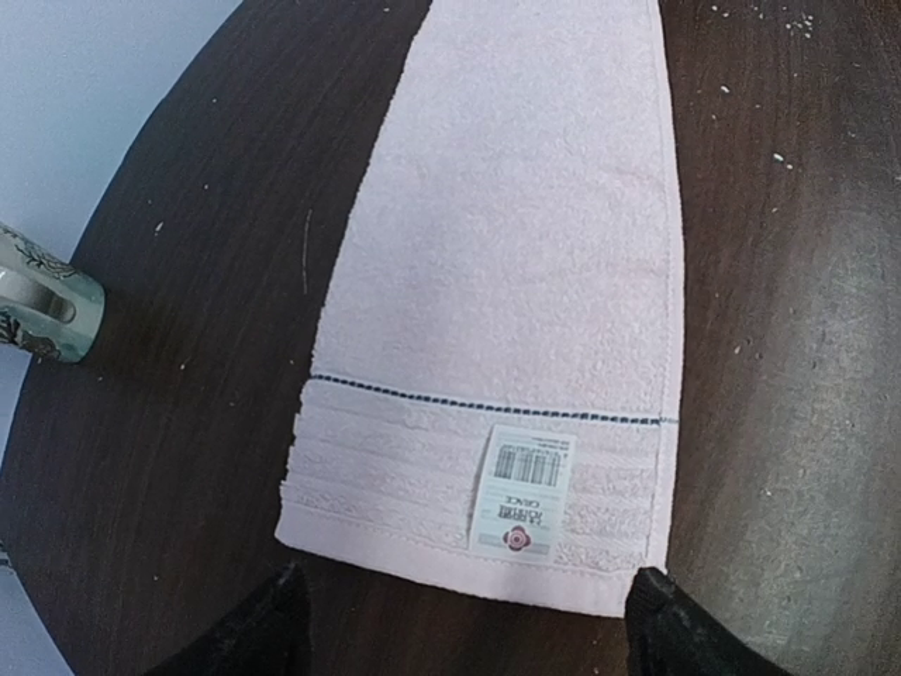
**Question:** From the camera's view, to catch the mug at column 51, row 303 before it topples sideways into the white label at column 524, row 486, put the support on its left or right side?
**Answer:** right

**Question:** If the mug at column 51, row 303 and the white label at column 524, row 486 were lined up directly in front of the lens without changing how far each is from it, which would stay fully visible, the white label at column 524, row 486 or the mug at column 51, row 303?
**Answer:** the white label

**Question:** Which side of the photo, bottom or top, should a crop start from so that the mug at column 51, row 303 disappears before the white label at column 524, row 486?
**Answer:** top

**Question:** If objects are stored in an array ordered by image column, with index 0 at the left, which gets index 0: the mug at column 51, row 303 or the white label at column 524, row 486?
**Answer:** the mug

**Question:** Sweeping a ruler's edge top-to-bottom across the picture, which object does it meet first, the mug at column 51, row 303 or the white label at column 524, row 486?
**Answer:** the mug

**Question:** If the lens is focused on the white label at column 524, row 486, should I tell the photographer to turn the focus farther or nearer to sharpen the mug at column 51, row 303?
**Answer:** farther

